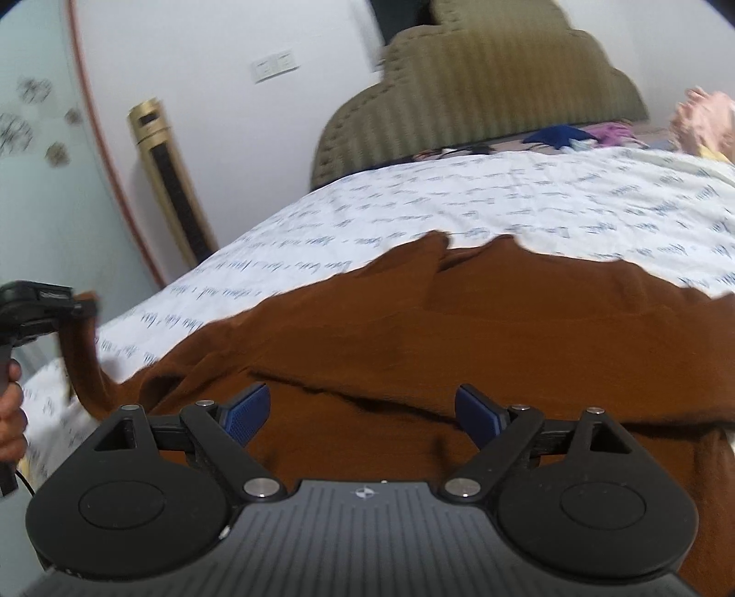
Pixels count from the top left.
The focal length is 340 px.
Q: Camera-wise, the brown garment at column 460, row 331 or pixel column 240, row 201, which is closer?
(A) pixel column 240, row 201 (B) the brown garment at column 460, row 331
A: (B)
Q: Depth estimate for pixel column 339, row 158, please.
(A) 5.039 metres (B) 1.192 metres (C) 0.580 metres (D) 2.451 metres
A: (B)
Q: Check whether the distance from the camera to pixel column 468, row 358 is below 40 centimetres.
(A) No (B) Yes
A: (B)
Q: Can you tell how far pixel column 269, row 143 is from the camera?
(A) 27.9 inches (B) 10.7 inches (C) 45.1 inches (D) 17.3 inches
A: (C)
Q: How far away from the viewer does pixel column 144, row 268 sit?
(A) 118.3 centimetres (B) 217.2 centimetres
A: (A)
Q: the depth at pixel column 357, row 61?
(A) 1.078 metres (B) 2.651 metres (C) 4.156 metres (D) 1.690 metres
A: (A)
